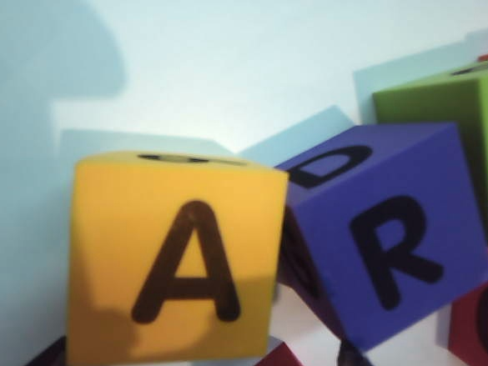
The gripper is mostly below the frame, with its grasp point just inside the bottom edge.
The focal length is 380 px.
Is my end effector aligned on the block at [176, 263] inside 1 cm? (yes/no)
no
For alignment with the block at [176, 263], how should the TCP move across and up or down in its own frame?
left 0.6 cm and up 2.2 cm
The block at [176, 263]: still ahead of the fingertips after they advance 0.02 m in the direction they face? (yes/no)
no
